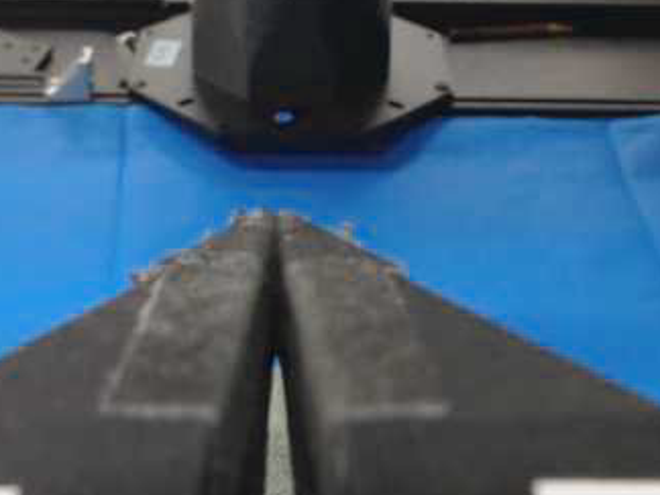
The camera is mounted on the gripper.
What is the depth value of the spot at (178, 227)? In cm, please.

The camera is 68.9 centimetres from the spot at (178, 227).

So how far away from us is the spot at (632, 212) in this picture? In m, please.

Somewhere near 0.733 metres.

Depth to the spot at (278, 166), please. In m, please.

The camera is 0.752 metres from the spot at (278, 166).

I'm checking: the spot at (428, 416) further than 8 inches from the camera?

no

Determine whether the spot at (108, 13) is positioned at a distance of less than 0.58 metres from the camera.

no

